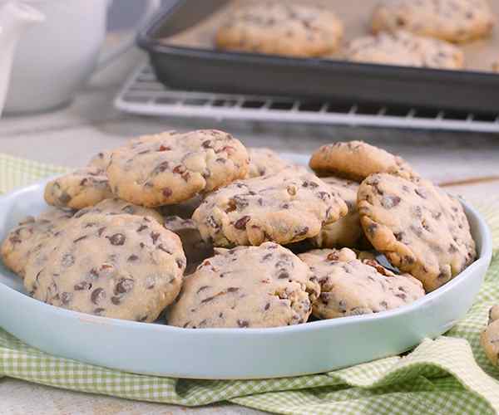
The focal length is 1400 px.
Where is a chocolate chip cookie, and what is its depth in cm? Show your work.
Location: (111, 267)
Opposite edges: (26, 274), (184, 264)
Apparent span = sqrt((184 - 26)^2 + (274 - 264)^2) = 158 px
Actual span ≈ 7.2 cm
Distance = focal length * actual span / apparent span = 1400 * 7.2 / 158 = 63.8 cm
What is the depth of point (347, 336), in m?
0.62
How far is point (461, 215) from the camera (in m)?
0.72
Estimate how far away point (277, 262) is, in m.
0.63
